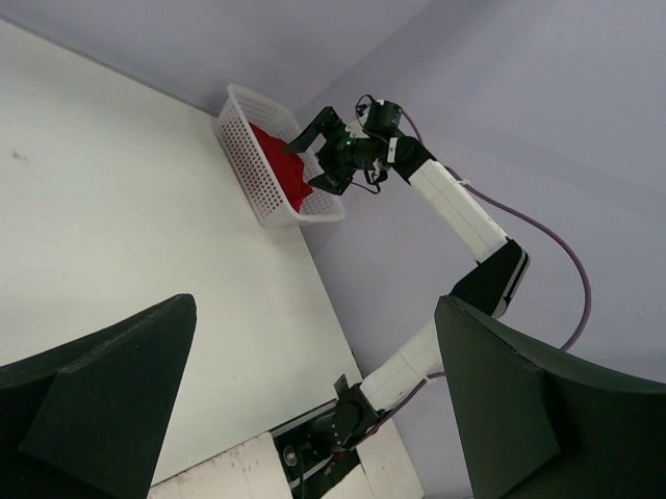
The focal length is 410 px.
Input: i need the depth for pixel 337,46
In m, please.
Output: 0.953 metres
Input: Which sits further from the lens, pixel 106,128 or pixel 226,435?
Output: Pixel 106,128
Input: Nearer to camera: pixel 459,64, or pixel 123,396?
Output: Pixel 123,396
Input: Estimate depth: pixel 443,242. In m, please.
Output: 0.906 metres
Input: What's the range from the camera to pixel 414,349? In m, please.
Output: 0.595 metres
